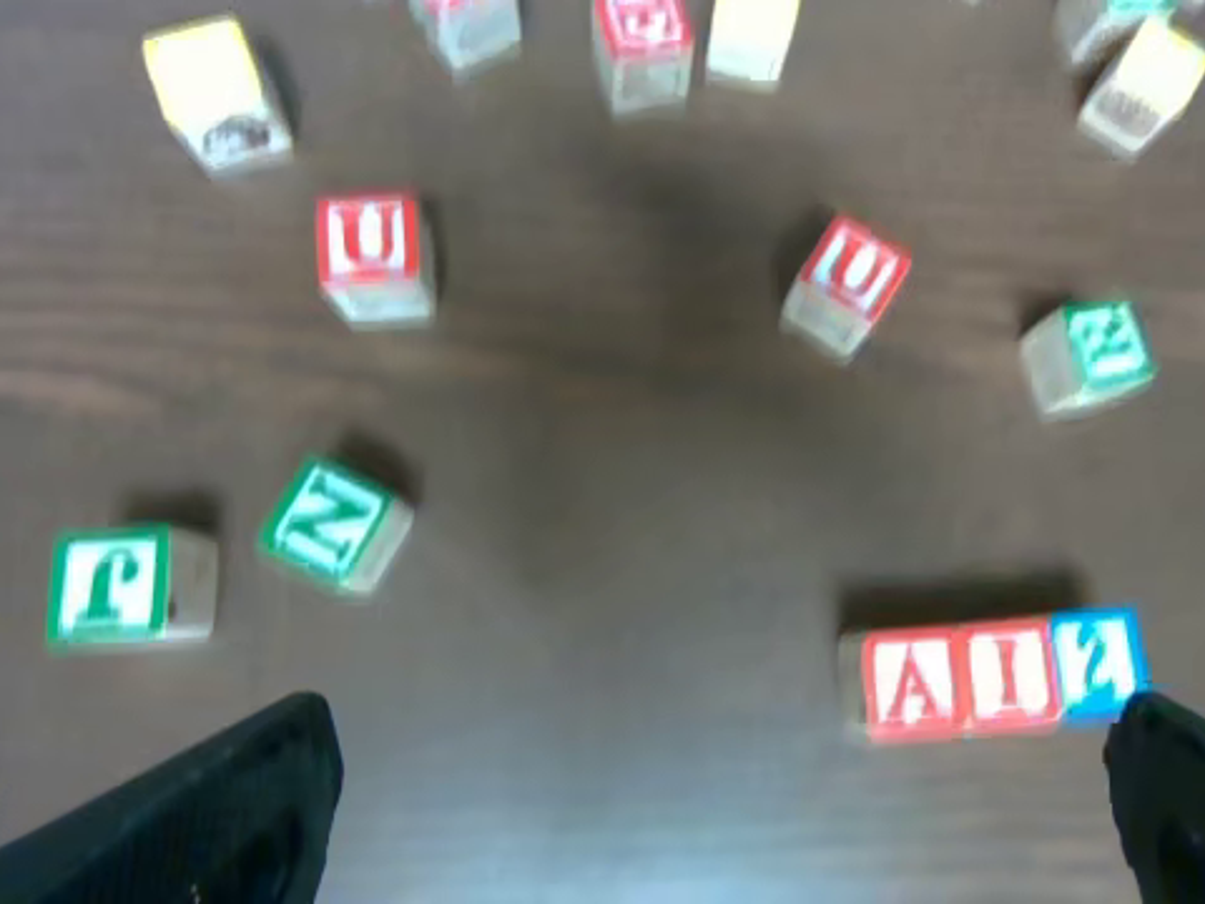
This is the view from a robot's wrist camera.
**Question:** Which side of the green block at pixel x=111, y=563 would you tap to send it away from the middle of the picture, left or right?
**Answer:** Right

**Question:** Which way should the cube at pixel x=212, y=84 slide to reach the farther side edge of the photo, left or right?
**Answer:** Right

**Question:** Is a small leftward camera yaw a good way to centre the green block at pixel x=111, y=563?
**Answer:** Yes

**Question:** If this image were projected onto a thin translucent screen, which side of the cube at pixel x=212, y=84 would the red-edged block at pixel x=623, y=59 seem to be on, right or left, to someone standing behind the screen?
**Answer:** Left

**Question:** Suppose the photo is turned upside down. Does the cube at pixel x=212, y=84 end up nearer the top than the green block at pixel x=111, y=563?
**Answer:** No

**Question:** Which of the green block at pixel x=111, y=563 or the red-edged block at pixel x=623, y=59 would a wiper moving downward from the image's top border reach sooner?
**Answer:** The red-edged block

